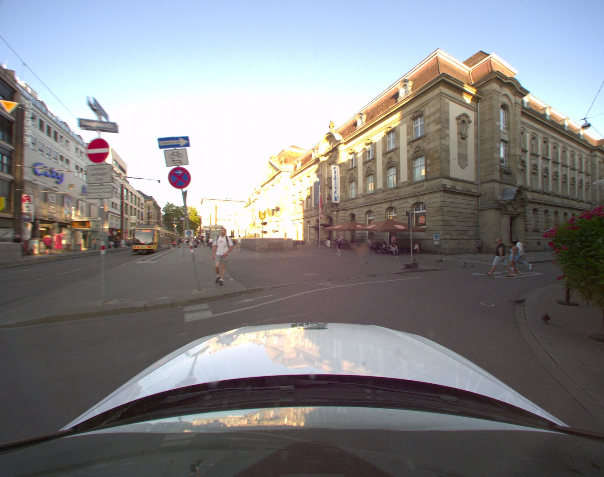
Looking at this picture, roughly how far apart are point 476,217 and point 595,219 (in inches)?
1029

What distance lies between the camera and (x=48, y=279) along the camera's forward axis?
9.20 m

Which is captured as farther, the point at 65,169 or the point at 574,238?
the point at 65,169

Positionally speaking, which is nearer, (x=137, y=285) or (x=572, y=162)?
(x=137, y=285)

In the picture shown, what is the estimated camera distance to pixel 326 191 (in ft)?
134

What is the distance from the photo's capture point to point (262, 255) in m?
18.8

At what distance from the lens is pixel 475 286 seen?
293 inches

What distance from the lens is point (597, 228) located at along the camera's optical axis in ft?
9.52

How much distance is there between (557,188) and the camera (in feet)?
107

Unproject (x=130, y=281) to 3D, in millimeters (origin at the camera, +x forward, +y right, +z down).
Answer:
(8094, -6300, 1548)

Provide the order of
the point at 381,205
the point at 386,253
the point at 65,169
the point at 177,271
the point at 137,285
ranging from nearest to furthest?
the point at 65,169 → the point at 137,285 → the point at 177,271 → the point at 386,253 → the point at 381,205

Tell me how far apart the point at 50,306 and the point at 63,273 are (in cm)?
821

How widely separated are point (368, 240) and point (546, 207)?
25.2 metres

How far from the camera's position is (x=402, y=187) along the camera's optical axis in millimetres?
26233

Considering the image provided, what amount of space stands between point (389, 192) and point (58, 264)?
101 feet

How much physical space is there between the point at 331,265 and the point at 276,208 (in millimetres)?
47247

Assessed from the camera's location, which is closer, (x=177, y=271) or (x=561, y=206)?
(x=177, y=271)

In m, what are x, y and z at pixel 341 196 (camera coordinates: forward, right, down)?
(36.14, 5.68, -6.37)

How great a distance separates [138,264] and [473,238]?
28763 mm

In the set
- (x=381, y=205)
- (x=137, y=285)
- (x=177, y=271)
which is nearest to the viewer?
(x=137, y=285)

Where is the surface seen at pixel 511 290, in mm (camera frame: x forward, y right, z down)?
(6815, 6200, 1598)

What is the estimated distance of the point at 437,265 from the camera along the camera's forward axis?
13.6 m

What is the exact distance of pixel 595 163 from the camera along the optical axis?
3869 cm
